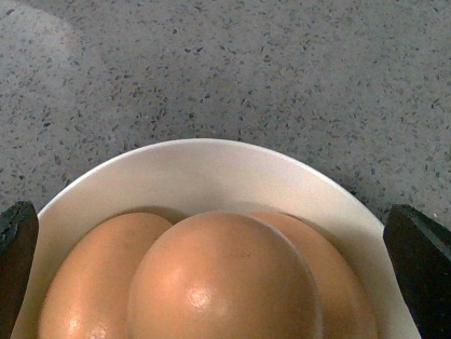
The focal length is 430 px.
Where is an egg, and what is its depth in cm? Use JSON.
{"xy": [223, 295], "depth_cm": 7.6}
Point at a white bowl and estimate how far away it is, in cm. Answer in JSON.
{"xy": [175, 179], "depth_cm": 13.9}
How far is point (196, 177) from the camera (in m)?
0.14
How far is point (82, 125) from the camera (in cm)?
19.8
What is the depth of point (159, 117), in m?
0.20
